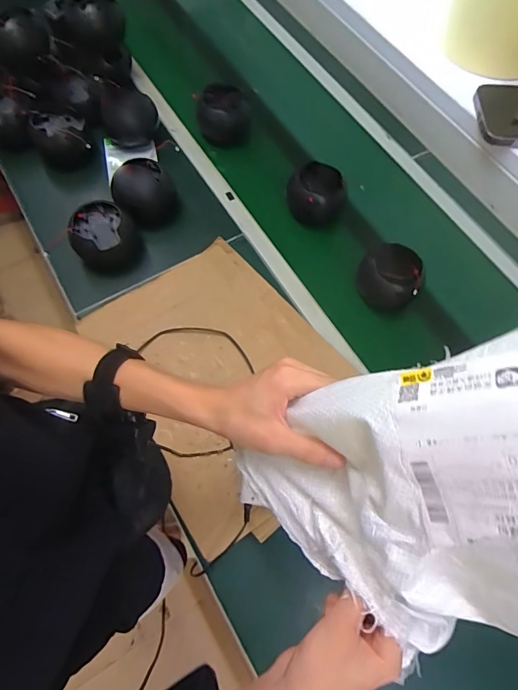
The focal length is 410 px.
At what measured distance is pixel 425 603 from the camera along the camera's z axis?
0.27 metres

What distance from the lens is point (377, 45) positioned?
42.2cm

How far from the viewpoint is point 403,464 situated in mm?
245

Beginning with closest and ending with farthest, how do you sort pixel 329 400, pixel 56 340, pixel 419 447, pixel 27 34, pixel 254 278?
pixel 419 447 < pixel 329 400 < pixel 56 340 < pixel 254 278 < pixel 27 34

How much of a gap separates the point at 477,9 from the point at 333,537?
0.50 meters

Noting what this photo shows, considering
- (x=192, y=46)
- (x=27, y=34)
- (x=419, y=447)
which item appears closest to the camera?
(x=419, y=447)

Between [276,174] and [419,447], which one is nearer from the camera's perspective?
[419,447]

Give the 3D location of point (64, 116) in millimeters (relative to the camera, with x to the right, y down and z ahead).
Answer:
(-442, -520, 928)

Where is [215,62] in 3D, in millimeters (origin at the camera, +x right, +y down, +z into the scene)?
(-131, -848, 1224)

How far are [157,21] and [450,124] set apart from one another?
4.448ft

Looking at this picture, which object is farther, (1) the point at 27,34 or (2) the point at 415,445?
(1) the point at 27,34

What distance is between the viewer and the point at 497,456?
209mm

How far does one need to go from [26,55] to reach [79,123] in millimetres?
234

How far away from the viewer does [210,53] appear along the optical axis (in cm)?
121.8

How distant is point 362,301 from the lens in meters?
0.82

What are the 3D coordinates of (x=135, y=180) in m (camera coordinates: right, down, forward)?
(-0.257, -0.343, 0.848)

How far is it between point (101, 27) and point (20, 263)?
1.09 metres

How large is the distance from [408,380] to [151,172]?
0.79 meters

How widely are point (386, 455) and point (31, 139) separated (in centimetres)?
108.1

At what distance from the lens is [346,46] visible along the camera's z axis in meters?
0.46

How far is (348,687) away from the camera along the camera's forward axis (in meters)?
0.30

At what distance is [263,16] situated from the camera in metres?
1.27

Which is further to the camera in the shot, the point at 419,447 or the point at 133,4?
the point at 133,4
